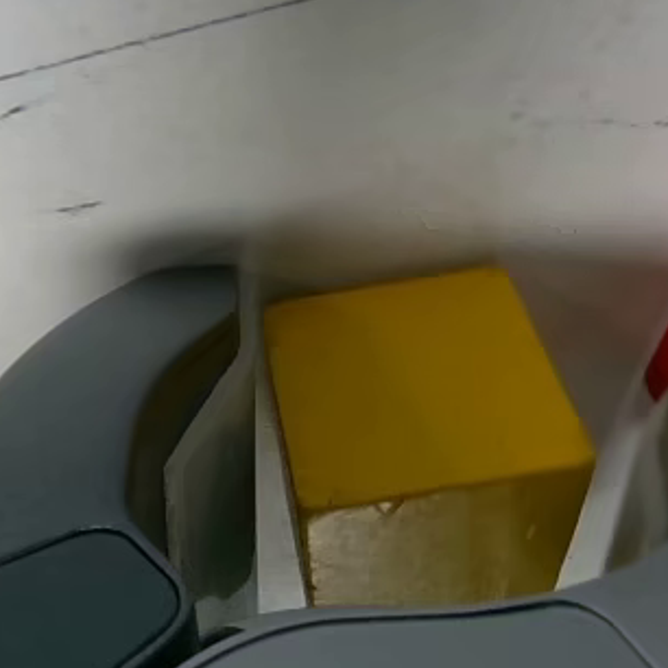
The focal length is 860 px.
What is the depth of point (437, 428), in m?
0.11
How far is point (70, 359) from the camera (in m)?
0.10
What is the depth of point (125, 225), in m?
0.12
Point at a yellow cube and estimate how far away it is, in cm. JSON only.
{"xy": [422, 383], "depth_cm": 11.6}
